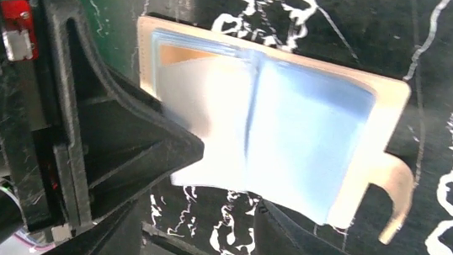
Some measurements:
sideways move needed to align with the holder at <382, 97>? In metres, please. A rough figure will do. right: 0.09 m
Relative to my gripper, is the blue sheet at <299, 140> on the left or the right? right
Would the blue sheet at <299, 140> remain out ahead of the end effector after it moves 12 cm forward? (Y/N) N
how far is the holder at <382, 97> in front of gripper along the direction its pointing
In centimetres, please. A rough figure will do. 6 cm
